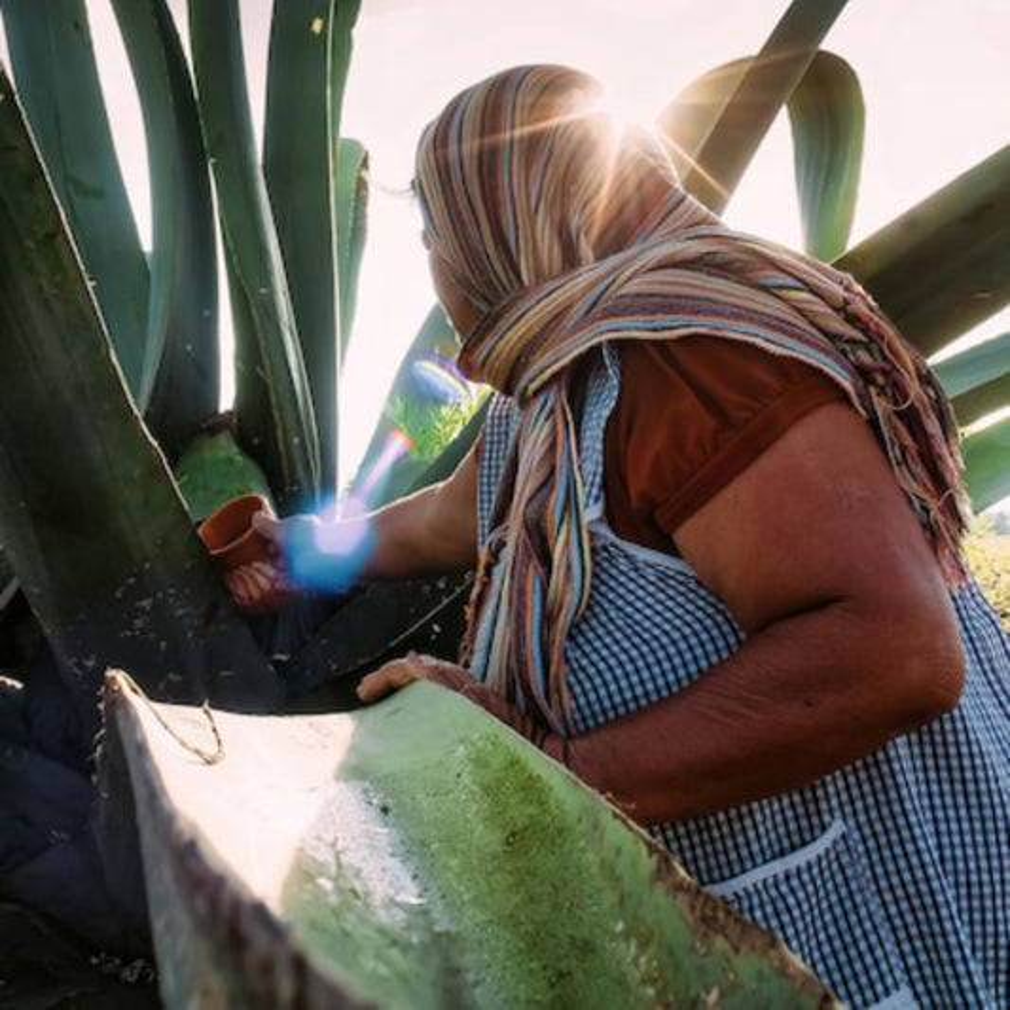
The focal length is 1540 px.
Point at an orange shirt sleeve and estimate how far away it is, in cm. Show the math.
Location: (696, 427)
Opposite edges: (607, 503), (783, 357)
Span in the image = √((783 - 607)² + (503 - 357)²) = 229 px
Physical span ≈ 17.5 cm
Distance from the camera = focal length × physical span / span in the image = 1540 × 17.5 / 229 = 117.7 cm
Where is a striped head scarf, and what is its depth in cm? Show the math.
Location: (626, 277)
Opposite edges: (495, 78), (955, 584)
Span in the image = √((955 - 495)² + (584 - 78)²) = 684 px
Physical span ≈ 57.7 cm
Distance from the camera = focal length × physical span / span in the image = 1540 × 57.7 / 684 = 129.9 cm
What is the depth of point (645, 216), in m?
1.378
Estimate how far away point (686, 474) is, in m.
1.165
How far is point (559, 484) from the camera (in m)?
1.249
